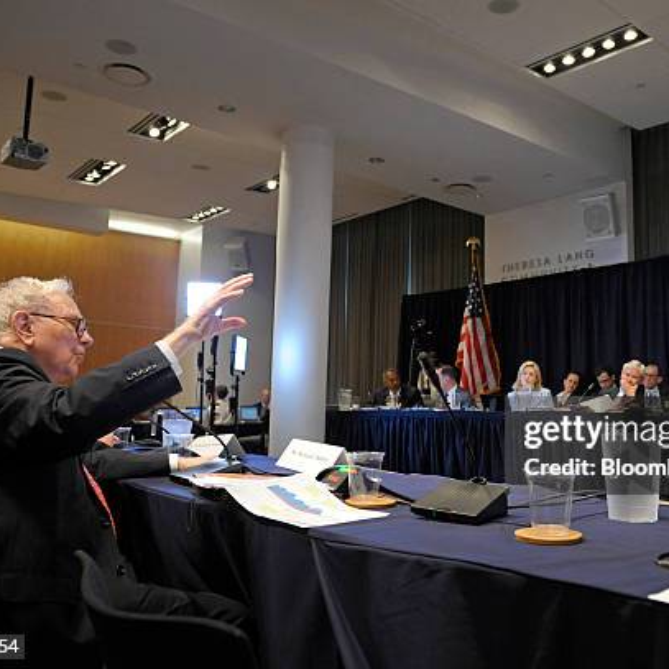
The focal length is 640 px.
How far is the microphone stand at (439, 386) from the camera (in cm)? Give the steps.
Endpoints: (429, 352), (485, 483)
True size ≈ 33.6 cm
Size in the image = √((485 − 429)² + (483 − 352)²) = 142 px
Depth = focal length × true size ÷ size in the image = 640 × 33.6 ÷ 142 = 151.4 cm
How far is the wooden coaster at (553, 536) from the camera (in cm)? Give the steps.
Endpoints: (514, 535), (583, 536)
True size ≈ 10.5 cm
Size in the image = √((583 − 514)² + (536 − 535)²) = 69 px
Depth = focal length × true size ÷ size in the image = 640 × 10.5 ÷ 69 = 97.4 cm
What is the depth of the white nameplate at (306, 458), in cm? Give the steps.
Endpoints: (275, 464), (345, 450)
True size ≈ 20.1 cm
Size in the image = √((345 − 275)² + (464 − 450)²) = 71 px
Depth = focal length × true size ÷ size in the image = 640 × 20.1 ÷ 71 = 181.2 cm
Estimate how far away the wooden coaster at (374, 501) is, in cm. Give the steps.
Endpoints: (345, 501), (398, 501)
True size ≈ 11.0 cm
Size in the image = 398 − 345 = 53 px
Depth = focal length × true size ÷ size in the image = 640 × 11.0 ÷ 53 = 132.8 cm
